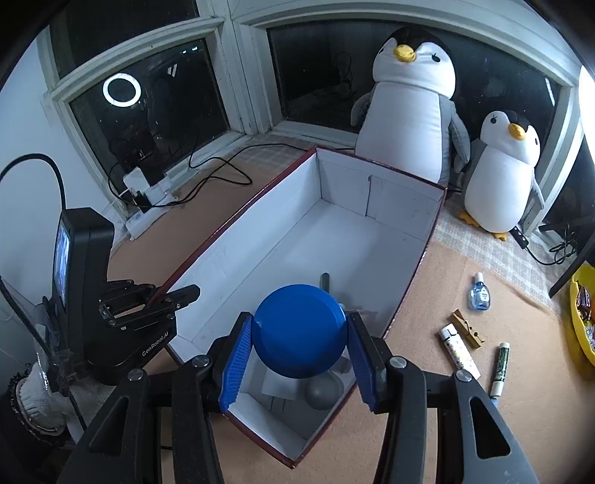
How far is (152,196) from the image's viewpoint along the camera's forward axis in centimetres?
39.7

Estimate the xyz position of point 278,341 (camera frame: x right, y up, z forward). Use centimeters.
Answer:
(-1.0, -4.0, 10.6)

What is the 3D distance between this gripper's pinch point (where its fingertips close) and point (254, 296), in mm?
172

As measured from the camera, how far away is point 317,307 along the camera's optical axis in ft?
0.363

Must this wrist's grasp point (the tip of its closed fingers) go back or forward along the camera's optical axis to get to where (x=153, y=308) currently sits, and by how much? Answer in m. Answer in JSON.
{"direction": "forward", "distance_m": 0.036}

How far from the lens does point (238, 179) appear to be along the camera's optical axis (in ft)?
1.482

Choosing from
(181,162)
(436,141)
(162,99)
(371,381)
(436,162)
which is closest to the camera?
(371,381)

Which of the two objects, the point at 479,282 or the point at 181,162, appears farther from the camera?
the point at 181,162

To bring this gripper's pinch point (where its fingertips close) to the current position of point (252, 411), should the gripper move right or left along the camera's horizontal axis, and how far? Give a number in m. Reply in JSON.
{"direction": "left", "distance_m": 0.042}

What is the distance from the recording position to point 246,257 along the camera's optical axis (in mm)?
289

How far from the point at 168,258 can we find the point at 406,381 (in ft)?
1.271

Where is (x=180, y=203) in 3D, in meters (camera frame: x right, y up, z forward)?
(-0.251, 0.117, 0.434)

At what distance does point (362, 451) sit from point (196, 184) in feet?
1.849

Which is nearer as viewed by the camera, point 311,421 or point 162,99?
point 311,421

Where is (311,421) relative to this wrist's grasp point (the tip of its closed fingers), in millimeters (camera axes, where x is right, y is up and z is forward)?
(12, -132, 66)

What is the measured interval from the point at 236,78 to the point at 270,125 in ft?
0.575

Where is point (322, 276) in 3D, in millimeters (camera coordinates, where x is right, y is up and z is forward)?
(30, -22, 292)

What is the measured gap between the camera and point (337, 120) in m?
0.490

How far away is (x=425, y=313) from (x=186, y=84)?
67.5 cm

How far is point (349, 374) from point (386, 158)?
0.309 metres

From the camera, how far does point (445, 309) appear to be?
245 millimetres

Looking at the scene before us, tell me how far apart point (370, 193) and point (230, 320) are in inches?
10.10

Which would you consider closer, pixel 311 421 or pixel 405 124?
pixel 311 421

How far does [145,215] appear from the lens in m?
0.396

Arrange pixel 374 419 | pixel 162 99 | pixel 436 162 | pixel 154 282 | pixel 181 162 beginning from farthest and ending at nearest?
pixel 181 162 > pixel 162 99 > pixel 154 282 > pixel 436 162 > pixel 374 419

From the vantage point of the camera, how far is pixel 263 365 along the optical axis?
238 mm

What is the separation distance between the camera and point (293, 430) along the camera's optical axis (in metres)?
0.191
